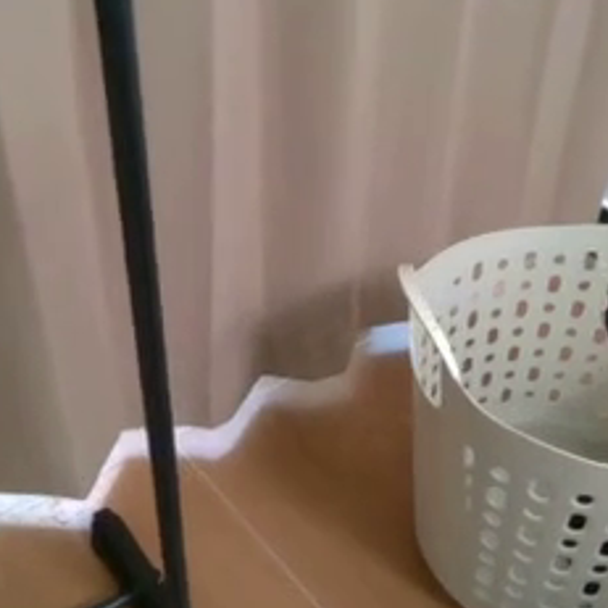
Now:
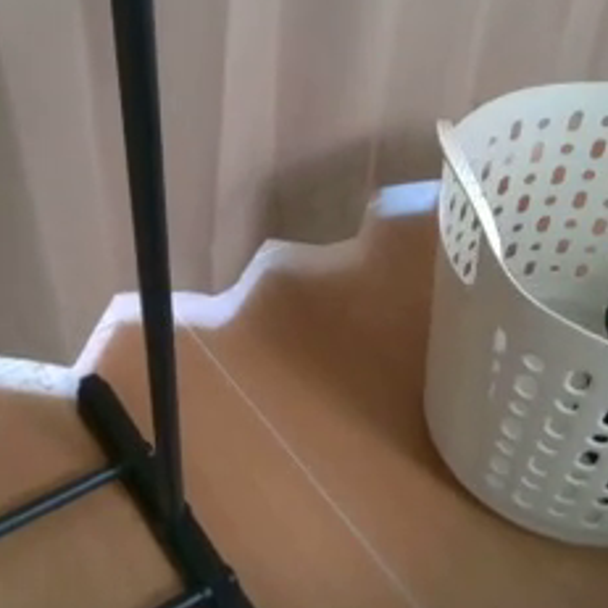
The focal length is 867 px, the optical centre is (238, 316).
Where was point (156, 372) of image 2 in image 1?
[161, 494]
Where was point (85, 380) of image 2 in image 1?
[98, 514]
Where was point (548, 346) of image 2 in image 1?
[510, 457]
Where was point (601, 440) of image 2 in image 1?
[570, 545]
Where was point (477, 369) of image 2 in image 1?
[453, 485]
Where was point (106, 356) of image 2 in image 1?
[116, 491]
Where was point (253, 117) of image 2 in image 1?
[245, 268]
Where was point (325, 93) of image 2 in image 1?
[307, 245]
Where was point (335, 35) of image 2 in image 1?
[313, 195]
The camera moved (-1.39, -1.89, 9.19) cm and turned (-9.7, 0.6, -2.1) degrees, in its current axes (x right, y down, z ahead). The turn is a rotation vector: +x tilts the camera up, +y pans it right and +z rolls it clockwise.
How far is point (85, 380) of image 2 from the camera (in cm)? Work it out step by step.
Match in image 1: (98, 514)
Lens distortion: small
Corrected for the turn = (98, 514) rotated by (9.7, -0.6, 2.1) degrees = (88, 359)
Shift in y = 359 − 380 = -21 px
Pixels from centre = 359 − 316 = 43 px
Depth = (focal length × move down − pixels from centre × move ahead) / shift = (867 × (-1.89) − 43 × 9.19) / (-21) = (-1638.63 − 395.17) / (-21) = -2033.8 / (-21) = 96.8 cm
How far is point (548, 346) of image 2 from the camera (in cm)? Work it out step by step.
Match in image 1: (510, 457)
Lens distortion: small
Corrected for the turn = (510, 457) rotated by (9.7, -0.6, 2.1) degrees = (494, 318)
Shift in x = 494 − 548 = -54 px
Pixels from centre = 494 − 238 = 256 px
Depth = (focal length × move right − pixels from centre × move ahead) / shift = (867 × (-1.39) − 256 × 9.19) / (-54) = (-1205.13 − 2352.64) / (-54) = -3557.77 / (-54) = 65.9 cm
